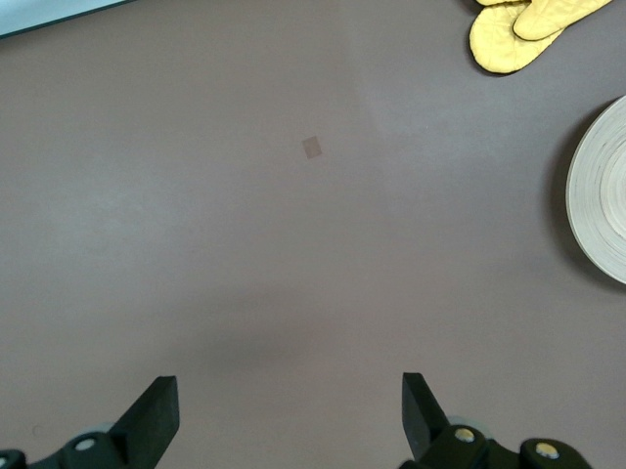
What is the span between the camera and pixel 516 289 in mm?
581

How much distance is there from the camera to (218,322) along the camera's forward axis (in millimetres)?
617

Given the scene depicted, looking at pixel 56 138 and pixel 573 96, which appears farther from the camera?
pixel 56 138

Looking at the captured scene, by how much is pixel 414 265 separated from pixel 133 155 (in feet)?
1.562

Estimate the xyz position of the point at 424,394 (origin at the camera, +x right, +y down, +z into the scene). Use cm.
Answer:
(3.7, 5.3, 12.9)

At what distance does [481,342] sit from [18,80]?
0.846 m

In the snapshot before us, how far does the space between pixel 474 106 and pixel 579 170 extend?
171 millimetres

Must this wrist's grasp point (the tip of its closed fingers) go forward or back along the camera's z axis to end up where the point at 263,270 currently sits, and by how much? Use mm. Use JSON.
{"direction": "forward", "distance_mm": 439}

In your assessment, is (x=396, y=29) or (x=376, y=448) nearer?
(x=396, y=29)

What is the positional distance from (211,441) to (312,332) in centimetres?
26.0

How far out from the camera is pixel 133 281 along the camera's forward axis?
621 millimetres

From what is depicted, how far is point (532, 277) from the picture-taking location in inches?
22.75

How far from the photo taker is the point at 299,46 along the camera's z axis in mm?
569

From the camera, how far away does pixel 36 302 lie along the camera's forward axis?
63.6 centimetres

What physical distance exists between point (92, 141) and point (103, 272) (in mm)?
213

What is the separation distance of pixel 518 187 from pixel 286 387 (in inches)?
18.94

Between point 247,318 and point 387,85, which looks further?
point 247,318

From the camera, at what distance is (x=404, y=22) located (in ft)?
1.823

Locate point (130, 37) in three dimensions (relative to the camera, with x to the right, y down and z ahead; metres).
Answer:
(-0.289, -0.313, 0.584)

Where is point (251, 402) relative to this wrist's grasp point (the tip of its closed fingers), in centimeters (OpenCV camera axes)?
(-9.6, 20.9, 46.2)

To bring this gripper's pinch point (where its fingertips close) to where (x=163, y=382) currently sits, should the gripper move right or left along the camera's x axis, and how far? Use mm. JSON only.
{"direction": "left", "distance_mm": 47}

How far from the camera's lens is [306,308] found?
0.604m

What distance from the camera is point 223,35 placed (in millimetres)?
575

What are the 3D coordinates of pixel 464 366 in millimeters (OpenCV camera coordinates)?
(234, 203, 597)

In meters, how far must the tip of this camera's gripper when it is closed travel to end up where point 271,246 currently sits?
0.441
